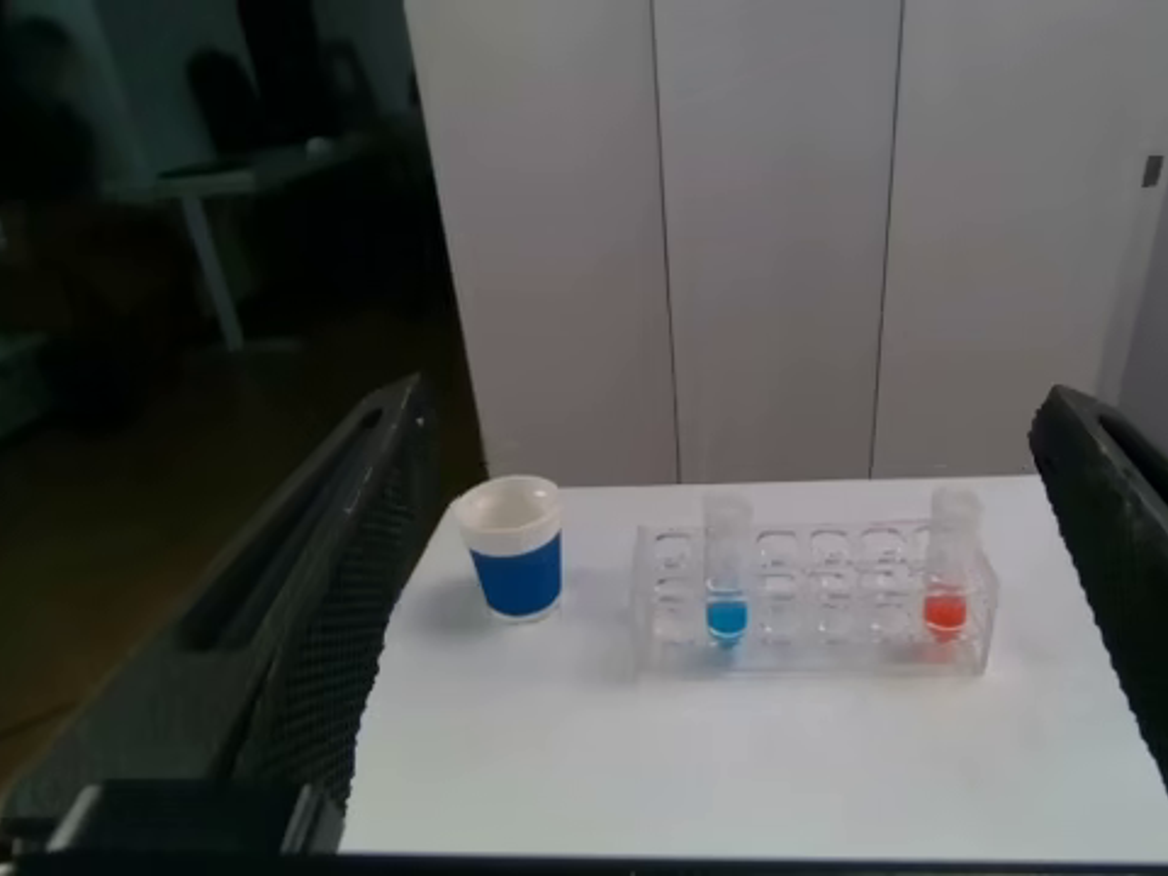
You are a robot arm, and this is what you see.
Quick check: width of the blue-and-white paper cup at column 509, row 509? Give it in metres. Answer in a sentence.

Side to side, the width of the blue-and-white paper cup at column 509, row 509 is about 0.06 m.

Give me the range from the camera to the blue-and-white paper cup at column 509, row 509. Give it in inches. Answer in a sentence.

From the lens, the blue-and-white paper cup at column 509, row 509 is about 24 in away.

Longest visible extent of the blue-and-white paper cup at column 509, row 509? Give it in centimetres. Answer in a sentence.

At its longest, the blue-and-white paper cup at column 509, row 509 measures roughly 11 cm.

